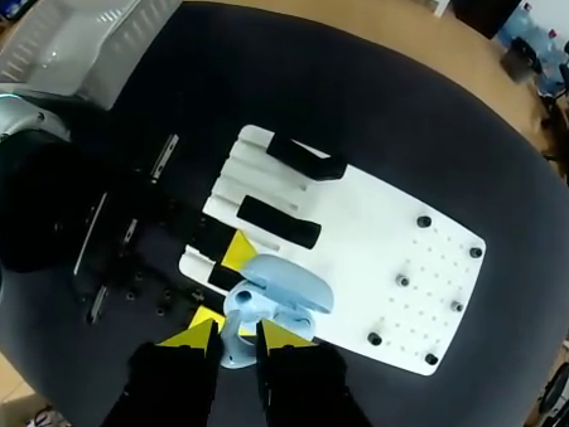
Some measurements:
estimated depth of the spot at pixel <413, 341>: 23 centimeters
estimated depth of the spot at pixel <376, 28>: 28 centimeters
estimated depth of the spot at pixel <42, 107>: 27 centimeters
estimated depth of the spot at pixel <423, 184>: 25 centimeters
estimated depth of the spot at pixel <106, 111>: 26 centimeters
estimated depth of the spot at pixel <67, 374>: 22 centimeters
